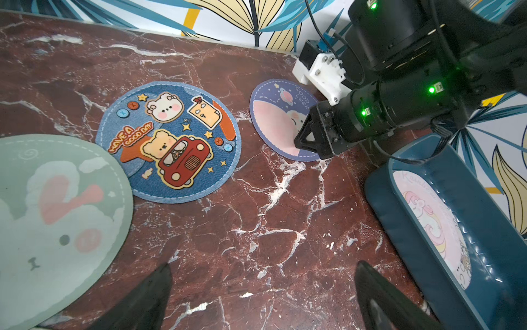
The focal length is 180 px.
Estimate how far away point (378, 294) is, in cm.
7.5
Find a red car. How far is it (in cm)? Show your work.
Position in the image: (182, 163)
Opposite edges: (166, 183), (203, 139)
Size in pixels = sqrt((203 - 166)**2 + (183 - 139)**2) = 57 px
Physical size ~ 7.5 cm
Distance = focal length * physical size / size in pixels = 180 * 7.5 / 57 = 23.7 cm
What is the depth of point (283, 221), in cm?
26.8
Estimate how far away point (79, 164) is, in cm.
20.6
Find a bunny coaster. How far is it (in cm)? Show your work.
Position in the image: (66, 202)
Opposite edges: (66, 136), (66, 306)
Size in pixels = 306 - 136 = 170 px
Physical size ~ 16.3 cm
Distance = focal length * physical size / size in pixels = 180 * 16.3 / 170 = 17.3 cm
